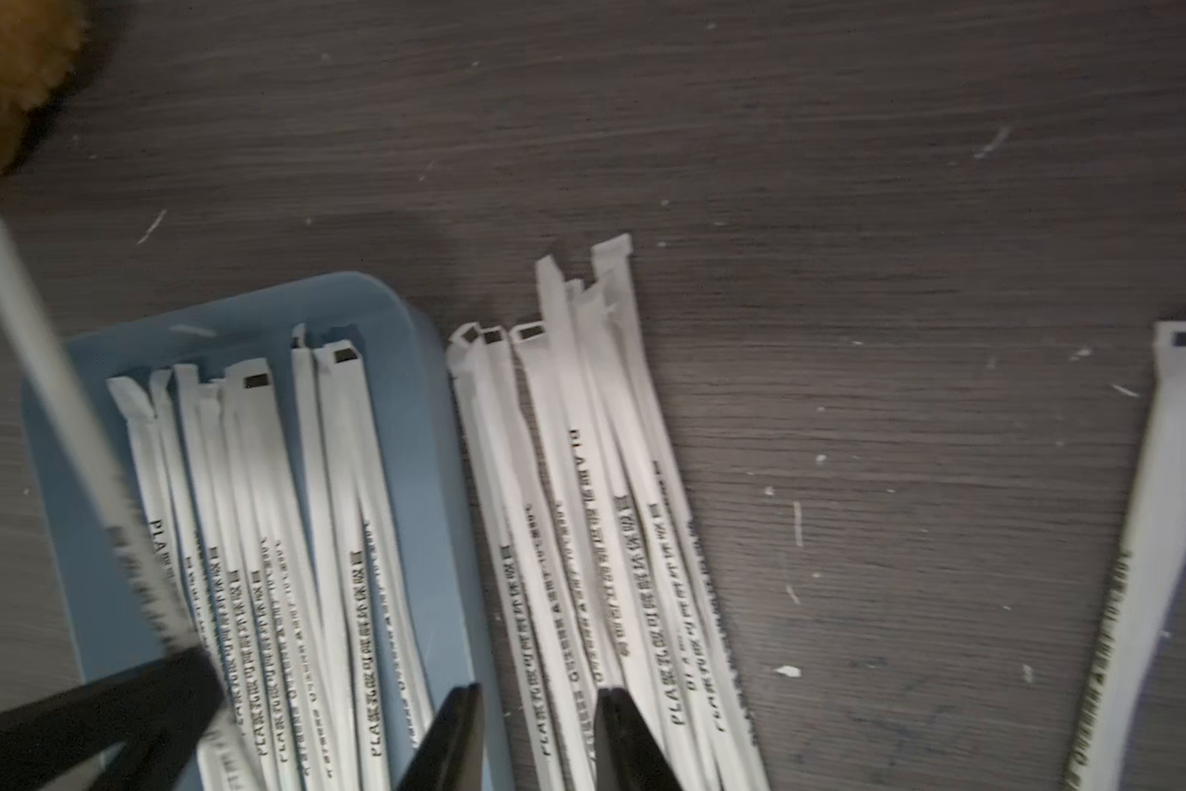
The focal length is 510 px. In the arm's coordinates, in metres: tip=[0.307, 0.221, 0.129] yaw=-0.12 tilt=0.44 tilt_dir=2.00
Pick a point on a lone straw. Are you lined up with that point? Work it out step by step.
Lone straw: pixel (1149, 555)
Spot straight below the gripper: (623, 530)
Offset right in the picture ≈ 0.174 m
Offset up in the picture ≈ 0.005 m (measured parallel to the ground, though from here the point appears below the landing spot)
Picture right, in the arm's axes = (cos(yaw), sin(yaw)) = (cos(-0.12), sin(-0.12)) = (0.993, -0.120)
Picture up, in the arm's axes = (-sin(yaw), cos(yaw)) = (0.120, 0.993)
Move = offset right · picture right + offset up · picture up = 0.174 · (0.993, -0.120) + 0.005 · (0.120, 0.993) = (0.173, -0.016) m
Target = tip + move = (0.307, 0.221) + (0.173, -0.016) = (0.480, 0.205) m
Distance to move = √(0.173² + (-0.016)²) = 0.174 m
Lined up (within 0.02 m)? 0.174 ≥ 0.02, so no
